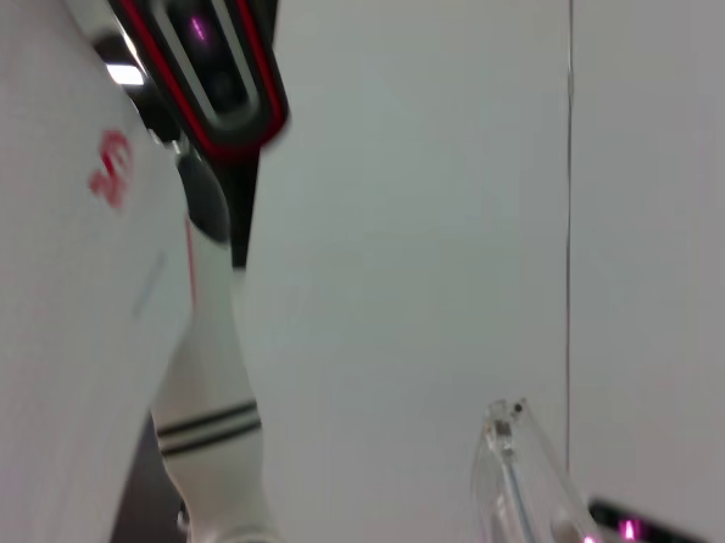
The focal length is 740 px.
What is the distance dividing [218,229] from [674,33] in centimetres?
70.2

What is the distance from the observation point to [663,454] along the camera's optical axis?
81.1 centimetres

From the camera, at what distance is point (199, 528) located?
1.514 feet

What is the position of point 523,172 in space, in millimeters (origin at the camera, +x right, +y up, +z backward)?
(194, 120, -890)

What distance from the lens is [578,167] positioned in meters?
0.886

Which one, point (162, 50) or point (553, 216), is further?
point (553, 216)

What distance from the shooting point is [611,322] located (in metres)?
0.847

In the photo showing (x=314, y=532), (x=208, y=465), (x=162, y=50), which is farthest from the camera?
(x=314, y=532)

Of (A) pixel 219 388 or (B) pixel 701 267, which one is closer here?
(A) pixel 219 388

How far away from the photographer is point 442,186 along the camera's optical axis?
0.895 m

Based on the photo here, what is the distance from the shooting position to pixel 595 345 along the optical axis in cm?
84.2

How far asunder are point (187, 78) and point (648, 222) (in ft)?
2.302

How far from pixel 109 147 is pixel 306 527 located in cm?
61.9

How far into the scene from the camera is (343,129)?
3.025 ft

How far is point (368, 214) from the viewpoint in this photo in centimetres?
89.3

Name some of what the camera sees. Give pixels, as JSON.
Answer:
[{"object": "glasses", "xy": [518, 487]}]

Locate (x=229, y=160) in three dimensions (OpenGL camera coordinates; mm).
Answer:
(-63, 53, -351)

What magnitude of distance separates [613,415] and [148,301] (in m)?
0.626
